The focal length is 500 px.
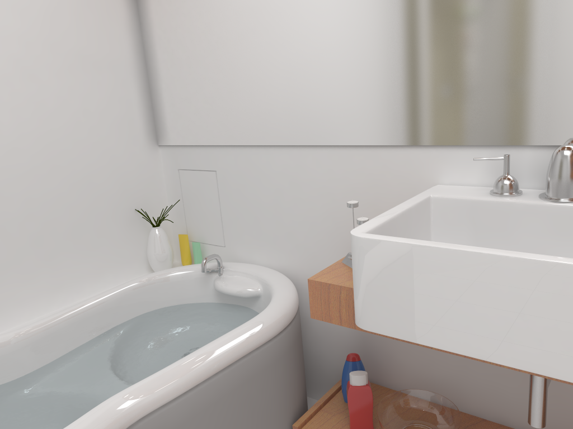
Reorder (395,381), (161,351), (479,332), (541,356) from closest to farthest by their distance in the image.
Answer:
(541,356)
(479,332)
(161,351)
(395,381)

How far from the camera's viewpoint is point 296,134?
1.75 m

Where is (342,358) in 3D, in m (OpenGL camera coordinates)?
(0.21, -0.55, -1.89)

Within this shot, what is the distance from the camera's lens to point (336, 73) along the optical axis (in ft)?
5.23

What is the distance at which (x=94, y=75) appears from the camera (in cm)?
195

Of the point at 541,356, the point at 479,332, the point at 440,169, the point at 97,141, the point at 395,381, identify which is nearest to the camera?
the point at 541,356

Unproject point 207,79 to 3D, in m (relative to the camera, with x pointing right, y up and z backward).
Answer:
(-0.31, 0.53, -1.94)

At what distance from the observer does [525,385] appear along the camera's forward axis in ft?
4.85

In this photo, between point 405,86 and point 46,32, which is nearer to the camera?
point 405,86

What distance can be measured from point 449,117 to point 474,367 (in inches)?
30.9

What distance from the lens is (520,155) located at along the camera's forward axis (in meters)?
1.33

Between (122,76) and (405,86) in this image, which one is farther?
(122,76)

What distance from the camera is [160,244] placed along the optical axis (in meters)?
2.14

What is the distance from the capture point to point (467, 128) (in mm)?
1387

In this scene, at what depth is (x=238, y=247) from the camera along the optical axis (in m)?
2.09

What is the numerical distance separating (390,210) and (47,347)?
1197mm

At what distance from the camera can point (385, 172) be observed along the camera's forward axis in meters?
1.58

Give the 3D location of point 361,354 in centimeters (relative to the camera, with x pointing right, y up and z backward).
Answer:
(28, -52, -182)

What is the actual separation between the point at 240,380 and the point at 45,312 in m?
0.91

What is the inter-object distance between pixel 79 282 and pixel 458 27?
1.64 m

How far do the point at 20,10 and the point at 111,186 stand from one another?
2.32 feet

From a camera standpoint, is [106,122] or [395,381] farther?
[106,122]

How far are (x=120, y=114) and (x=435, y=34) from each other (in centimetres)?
130
